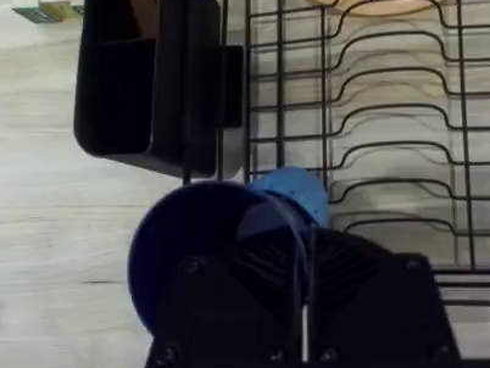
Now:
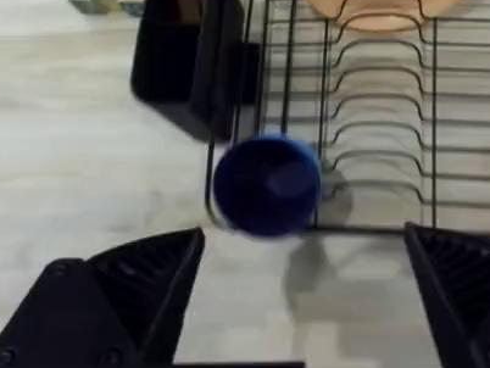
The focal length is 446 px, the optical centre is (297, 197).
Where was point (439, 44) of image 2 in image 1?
[465, 27]
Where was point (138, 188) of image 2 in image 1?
[115, 232]
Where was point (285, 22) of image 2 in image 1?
[272, 14]
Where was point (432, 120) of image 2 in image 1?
[462, 128]
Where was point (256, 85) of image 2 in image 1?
[241, 102]
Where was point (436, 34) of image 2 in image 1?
[461, 15]
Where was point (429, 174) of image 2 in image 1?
[463, 198]
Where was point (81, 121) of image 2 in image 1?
[43, 155]
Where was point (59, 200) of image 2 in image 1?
[27, 251]
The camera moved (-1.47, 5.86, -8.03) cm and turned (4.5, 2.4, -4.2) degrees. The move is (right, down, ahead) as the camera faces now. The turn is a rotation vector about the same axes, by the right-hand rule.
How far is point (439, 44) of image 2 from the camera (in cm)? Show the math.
In image 1: (465, 27)
Lens distortion: small
Without the rotation = (465, 27) rotated by (-4.5, -2.4, 4.2) degrees = (450, 80)
Parallax in y = 80 - 44 = 36 px
Pixels from centre = 80 - 197 = -117 px
Depth = (focal length × move down - pixels from centre × move ahead) / parallax = (446 × 5.86 - (-117) × (-8.03)) / 36 = (2613.56 - 939.51) / 36 = 1674.05 / 36 = 46.5 cm
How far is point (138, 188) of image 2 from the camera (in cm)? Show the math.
In image 1: (115, 232)
Lens distortion: small
Without the rotation = (115, 232) rotated by (-4.5, -2.4, 4.2) degrees = (88, 254)
Parallax in y = 254 - 188 = 66 px
Pixels from centre = 254 - 197 = 57 px
Depth = (focal length × move down - pixels from centre × move ahead) / parallax = (446 × 5.86 - 57 × (-8.03)) / 66 = (2613.56 - (-457.71)) / 66 = 3071.27 / 66 = 46.5 cm
